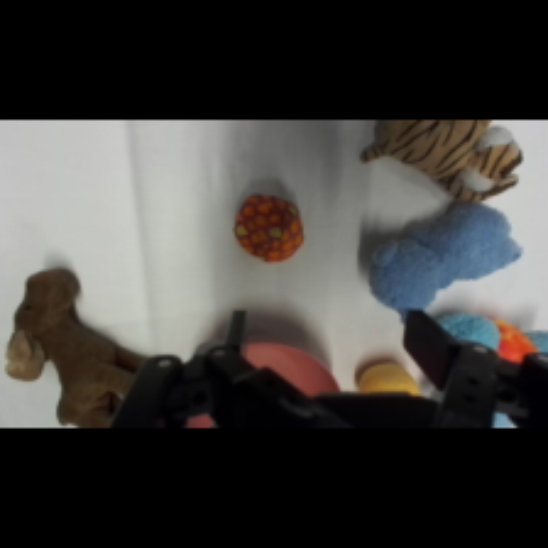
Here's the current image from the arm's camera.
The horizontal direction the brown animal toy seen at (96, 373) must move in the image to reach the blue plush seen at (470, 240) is right.
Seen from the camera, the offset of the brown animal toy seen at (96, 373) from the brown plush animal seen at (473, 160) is 36.7 centimeters to the left, 20.7 centimeters down and 4.5 centimeters forward.
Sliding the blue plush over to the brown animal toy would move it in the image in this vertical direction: down.
